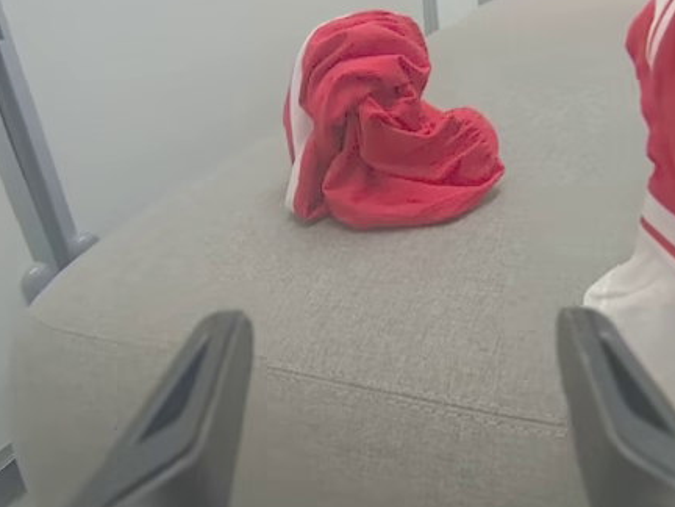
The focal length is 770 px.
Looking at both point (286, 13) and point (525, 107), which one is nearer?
point (525, 107)

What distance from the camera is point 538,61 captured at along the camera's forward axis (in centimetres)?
71.7

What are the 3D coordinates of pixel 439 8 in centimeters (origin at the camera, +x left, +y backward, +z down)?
(-19.1, -141.4, -46.7)

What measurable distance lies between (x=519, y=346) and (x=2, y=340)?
2.006 feet

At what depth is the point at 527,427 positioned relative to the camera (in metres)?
0.34

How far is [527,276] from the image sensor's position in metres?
0.40

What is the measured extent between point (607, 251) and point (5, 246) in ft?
2.01

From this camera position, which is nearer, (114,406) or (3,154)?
(114,406)

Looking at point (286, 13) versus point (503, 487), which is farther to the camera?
point (286, 13)

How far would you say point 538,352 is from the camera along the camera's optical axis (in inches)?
14.00

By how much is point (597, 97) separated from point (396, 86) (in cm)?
23.8

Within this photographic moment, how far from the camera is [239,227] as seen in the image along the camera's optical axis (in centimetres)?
51.0

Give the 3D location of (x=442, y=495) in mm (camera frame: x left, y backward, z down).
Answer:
(-49, -355, 113)

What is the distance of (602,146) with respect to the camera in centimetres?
50.6

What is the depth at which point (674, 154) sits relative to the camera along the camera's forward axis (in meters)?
0.23

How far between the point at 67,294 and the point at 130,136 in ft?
1.34

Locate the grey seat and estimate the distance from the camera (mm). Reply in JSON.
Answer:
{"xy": [386, 351], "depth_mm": 385}

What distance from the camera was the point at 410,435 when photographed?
1.191 ft
